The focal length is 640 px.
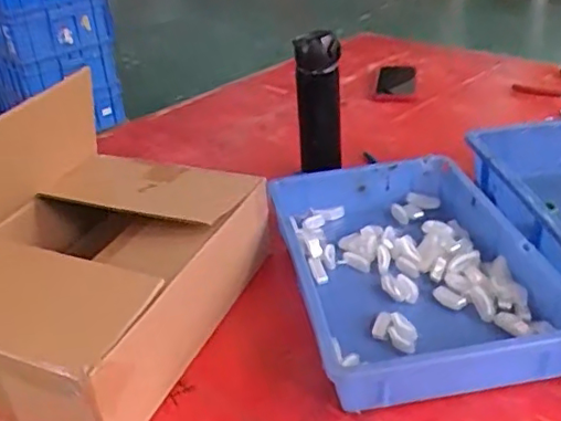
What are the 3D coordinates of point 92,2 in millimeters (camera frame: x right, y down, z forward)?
(-749, -825, 2526)

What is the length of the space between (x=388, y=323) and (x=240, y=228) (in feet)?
0.624

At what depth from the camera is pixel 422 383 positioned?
1.851 ft

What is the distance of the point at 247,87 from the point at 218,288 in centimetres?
70.4

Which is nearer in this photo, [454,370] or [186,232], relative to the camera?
[454,370]

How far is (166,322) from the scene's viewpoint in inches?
22.87

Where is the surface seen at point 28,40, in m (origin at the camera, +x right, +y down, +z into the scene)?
(-0.938, -0.632, 2.348)

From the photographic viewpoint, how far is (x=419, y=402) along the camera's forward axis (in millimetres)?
581

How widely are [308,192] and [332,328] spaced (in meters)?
0.241

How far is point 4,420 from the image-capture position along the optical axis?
587 millimetres

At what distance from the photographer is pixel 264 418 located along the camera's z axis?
0.588 m

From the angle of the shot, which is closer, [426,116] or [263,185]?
[263,185]

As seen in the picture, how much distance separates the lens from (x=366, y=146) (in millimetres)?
1100

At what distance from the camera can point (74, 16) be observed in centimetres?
251.1

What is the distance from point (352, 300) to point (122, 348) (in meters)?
0.281

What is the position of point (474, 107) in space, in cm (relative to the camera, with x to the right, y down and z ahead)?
(34.0, -18.0, 115.0)

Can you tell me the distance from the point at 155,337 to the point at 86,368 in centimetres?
8.6

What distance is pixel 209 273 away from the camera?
0.658 metres

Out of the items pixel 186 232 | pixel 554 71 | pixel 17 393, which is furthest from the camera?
pixel 554 71

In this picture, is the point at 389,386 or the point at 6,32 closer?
the point at 389,386

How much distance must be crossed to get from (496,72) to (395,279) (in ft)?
2.272

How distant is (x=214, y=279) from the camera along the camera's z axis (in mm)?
673

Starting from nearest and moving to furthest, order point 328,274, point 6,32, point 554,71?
point 328,274
point 554,71
point 6,32
